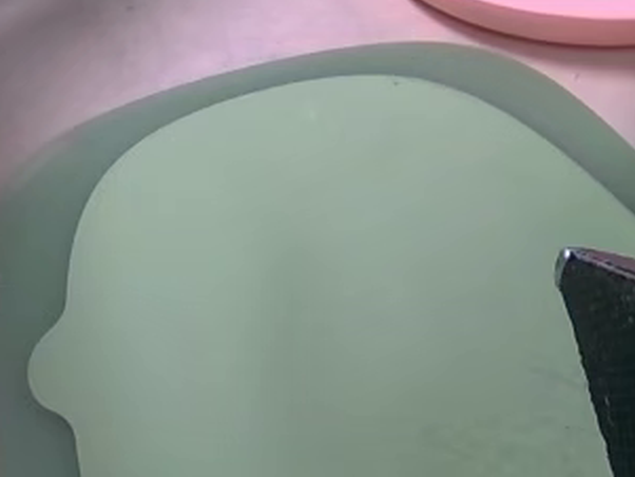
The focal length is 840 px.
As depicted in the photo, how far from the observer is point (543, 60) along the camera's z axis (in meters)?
0.313

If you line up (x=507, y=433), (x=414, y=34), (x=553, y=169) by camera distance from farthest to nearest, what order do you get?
(x=414, y=34)
(x=553, y=169)
(x=507, y=433)

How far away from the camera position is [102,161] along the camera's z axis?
28.2 cm

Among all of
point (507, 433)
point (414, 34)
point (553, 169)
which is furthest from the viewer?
point (414, 34)

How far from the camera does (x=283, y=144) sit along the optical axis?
0.925 ft

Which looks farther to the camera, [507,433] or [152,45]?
[152,45]

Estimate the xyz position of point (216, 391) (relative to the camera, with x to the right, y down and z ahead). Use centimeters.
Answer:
(-2.7, 4.0, 21.9)

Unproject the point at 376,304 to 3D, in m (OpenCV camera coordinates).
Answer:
(0.016, 0.019, 0.238)

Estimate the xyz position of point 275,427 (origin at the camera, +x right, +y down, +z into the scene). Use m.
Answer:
(-0.011, 0.048, 0.212)

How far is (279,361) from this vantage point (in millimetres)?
225

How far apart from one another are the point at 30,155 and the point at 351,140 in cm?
11.3

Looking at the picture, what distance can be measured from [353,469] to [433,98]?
142mm

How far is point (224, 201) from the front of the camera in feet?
0.869

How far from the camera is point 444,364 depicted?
0.737 ft

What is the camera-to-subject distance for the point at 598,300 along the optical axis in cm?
9.6

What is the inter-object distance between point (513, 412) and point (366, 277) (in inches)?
2.18

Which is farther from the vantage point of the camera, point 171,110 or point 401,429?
point 171,110

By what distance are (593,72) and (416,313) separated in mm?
127

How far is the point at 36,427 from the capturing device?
0.213m

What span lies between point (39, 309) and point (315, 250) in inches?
3.32

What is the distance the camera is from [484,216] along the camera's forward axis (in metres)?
0.257

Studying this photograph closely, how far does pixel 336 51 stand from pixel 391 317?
128 mm

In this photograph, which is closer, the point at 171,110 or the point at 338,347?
the point at 338,347
